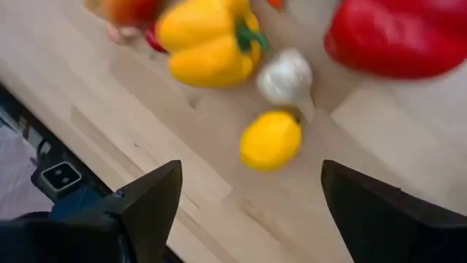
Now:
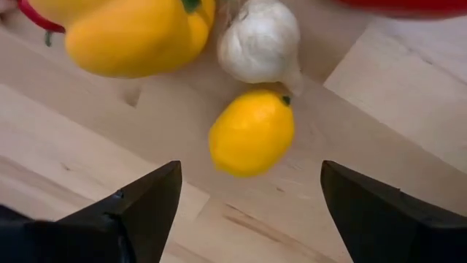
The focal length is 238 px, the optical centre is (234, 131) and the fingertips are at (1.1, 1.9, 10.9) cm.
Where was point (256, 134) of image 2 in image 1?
[271, 140]
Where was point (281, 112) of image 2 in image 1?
[291, 128]
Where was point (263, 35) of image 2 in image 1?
[284, 73]
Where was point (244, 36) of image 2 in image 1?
[273, 72]
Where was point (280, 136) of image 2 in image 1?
[289, 145]
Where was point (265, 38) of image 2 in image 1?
[286, 76]
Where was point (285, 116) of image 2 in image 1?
[294, 131]
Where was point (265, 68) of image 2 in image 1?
[283, 95]
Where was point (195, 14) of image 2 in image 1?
[247, 57]
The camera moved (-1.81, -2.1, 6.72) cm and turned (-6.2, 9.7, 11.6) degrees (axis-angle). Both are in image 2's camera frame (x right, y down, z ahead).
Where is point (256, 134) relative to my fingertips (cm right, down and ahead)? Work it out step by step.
Match in image 1: (271, 140)
Lens distortion: small
Without the rotation = (271, 140) rotated by (6.2, -9.7, -11.6) degrees = (229, 111)
Disparity in x = 229 - 256 = -27 px
Pixels from centre = 229 - 234 = -5 px
Depth = (focal length · move right - pixels from centre · move ahead) / disparity = (238 · (-1.81) - (-5) · 6.72) / (-27) = (-430.78 - (-33.6)) / (-27) = -397.18 / (-27) = 14.7 cm
Right of the camera = (x - centre x) · depth / focal length = (256 - 234) · 14.7 / 238 = 1.4 cm
Down from the camera = (y - centre y) · depth / focal length = (134 - 131) · 14.7 / 238 = 0.2 cm
Offset = (right, down, depth) - fingertips = (1.4, 0.2, 14.7) - (1.1, 1.9, 10.9) = (0.3, -1.7, 3.8) cm
Between the fingers? no
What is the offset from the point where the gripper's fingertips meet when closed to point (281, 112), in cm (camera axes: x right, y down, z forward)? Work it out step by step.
Match in image 1: (291, 128)
Lens distortion: small
Without the rotation = (291, 128) rotated by (6.2, -9.7, -11.6) degrees = (246, 95)
Disparity in x = 246 - 281 = -35 px
Pixels from centre = 246 - 234 = 12 px
Depth = (focal length · move right - pixels from centre · move ahead) / disparity = (238 · (-1.81) - 12 · 6.72) / (-35) = (-430.78 - 80.64) / (-35) = -511.42 / (-35) = 14.6 cm
Right of the camera = (x - centre x) · depth / focal length = (281 - 234) · 14.6 / 238 = 2.9 cm
Down from the camera = (y - centre y) · depth / focal length = (112 - 131) · 14.6 / 238 = -1.2 cm
Offset = (right, down, depth) - fingertips = (2.9, -1.2, 14.6) - (1.1, 1.9, 10.9) = (1.8, -3.1, 3.7) cm
Between the fingers? no
